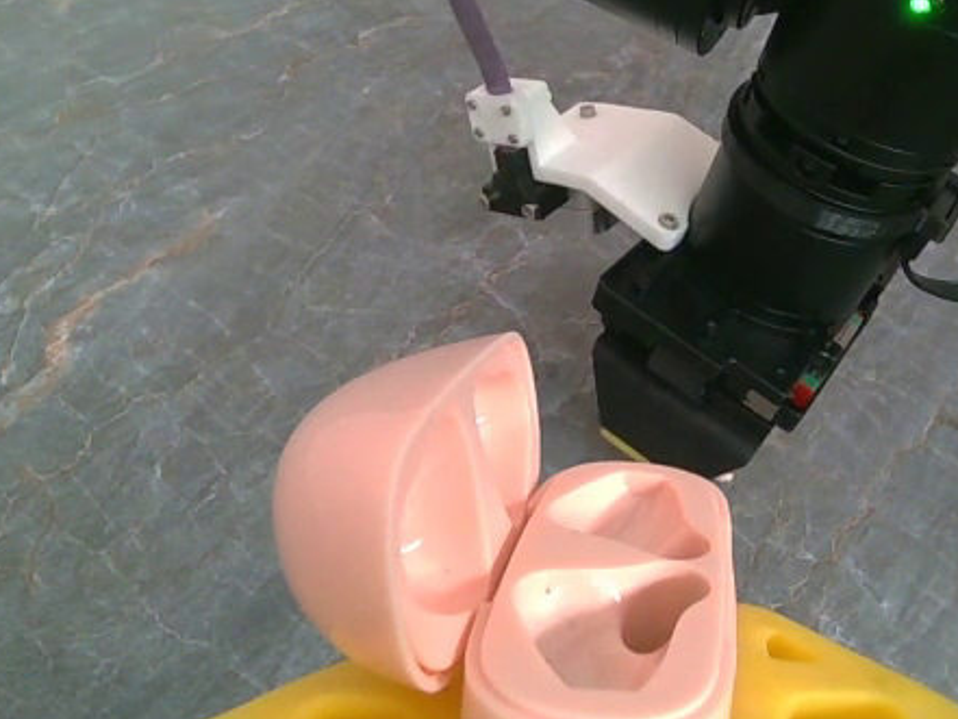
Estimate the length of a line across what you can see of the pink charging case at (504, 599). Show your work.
True size ~ 3.6 cm
Endpoints: (298, 599), (735, 599)
Size in pixels = 735 - 298 = 437 px
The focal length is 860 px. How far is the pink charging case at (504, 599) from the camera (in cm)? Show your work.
Depth = focal length * true size / size in pixels = 860 * 3.6 / 437 = 7.1 cm
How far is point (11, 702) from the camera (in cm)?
23.3
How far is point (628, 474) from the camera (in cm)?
9.3
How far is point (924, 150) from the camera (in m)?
0.196
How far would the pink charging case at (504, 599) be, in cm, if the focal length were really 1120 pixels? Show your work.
Depth = focal length * true size / size in pixels = 1120 * 3.6 / 437 = 9.2 cm
